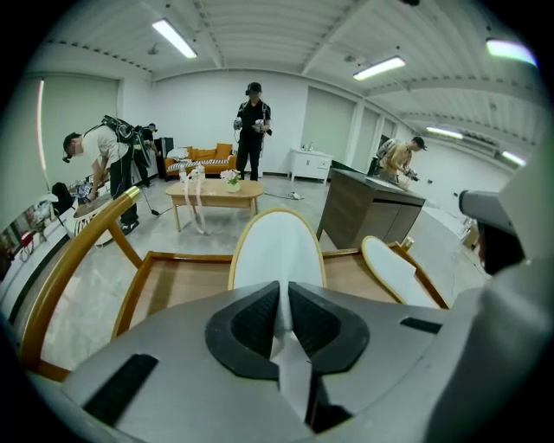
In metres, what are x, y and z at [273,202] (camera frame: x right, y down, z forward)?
(-0.104, -0.287, 2.037)

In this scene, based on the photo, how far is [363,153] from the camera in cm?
351.4

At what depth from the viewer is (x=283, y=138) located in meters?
2.940

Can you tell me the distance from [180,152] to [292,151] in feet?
8.944

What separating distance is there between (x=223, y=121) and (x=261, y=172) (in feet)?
5.107

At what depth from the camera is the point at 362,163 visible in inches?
144.83

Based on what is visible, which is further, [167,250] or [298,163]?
[298,163]

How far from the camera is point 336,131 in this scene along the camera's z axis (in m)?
3.100

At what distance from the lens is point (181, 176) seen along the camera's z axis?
0.968 metres

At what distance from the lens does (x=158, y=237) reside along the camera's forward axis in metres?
1.066

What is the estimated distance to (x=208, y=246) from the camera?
110.6 cm

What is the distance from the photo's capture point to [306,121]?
286.0cm

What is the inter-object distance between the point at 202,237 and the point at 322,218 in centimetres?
119.5

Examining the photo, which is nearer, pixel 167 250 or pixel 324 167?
pixel 167 250

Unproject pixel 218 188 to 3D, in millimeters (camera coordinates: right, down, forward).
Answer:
(-568, -294, 1118)

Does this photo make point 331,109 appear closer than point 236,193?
No

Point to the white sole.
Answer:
[277,247]

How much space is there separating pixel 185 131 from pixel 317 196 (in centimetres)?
347.4
